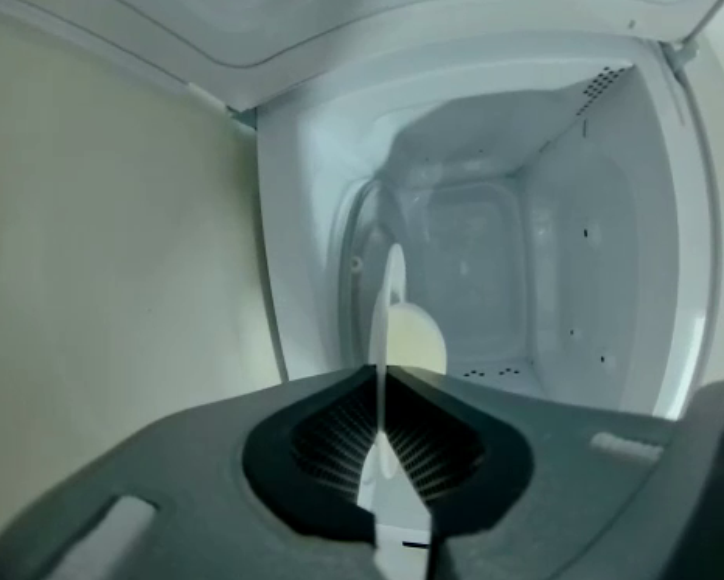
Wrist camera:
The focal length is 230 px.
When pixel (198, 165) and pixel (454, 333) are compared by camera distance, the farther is pixel (454, 333).
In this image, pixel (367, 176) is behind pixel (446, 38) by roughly 0.122 meters.
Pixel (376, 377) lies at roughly 0.107 meters from the camera.
